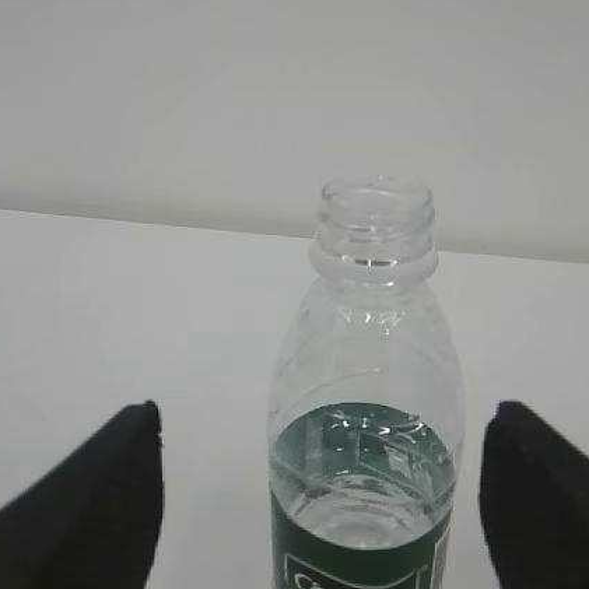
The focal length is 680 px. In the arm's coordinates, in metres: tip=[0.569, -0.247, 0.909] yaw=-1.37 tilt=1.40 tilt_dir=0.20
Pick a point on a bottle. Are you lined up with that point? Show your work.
Bottle: at (367, 400)
Spot straight below the gripper: below the image
Offset right in the image ≈ 0.015 m
Offset up in the image ≈ 0.047 m
Image right, in the arm's axes = (cos(yaw), sin(yaw)) = (cos(-1.37), sin(-1.37)) = (0.199, -0.980)
Image up, in the arm's axes = (-sin(yaw), cos(yaw)) = (0.980, 0.199)
Move = offset right × image right + offset up × image up = 0.015 × (0.199, -0.980) + 0.047 × (0.980, 0.199) = (0.049, -0.005) m
Goal = tip + move = (0.569, -0.247) + (0.049, -0.005) = (0.618, -0.252) m
Length of the move = √(0.049² + (-0.005)²) = 0.049 m
Lined up (within 0.02 m)? 0.049 ≥ 0.02, so no
